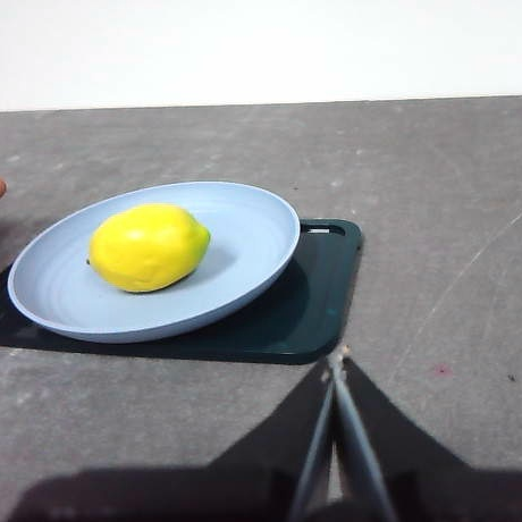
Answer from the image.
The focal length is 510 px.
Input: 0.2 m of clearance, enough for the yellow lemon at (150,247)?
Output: yes
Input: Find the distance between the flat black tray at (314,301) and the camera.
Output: roughly 0.340 m
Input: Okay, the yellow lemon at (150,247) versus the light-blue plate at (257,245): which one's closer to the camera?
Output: the yellow lemon
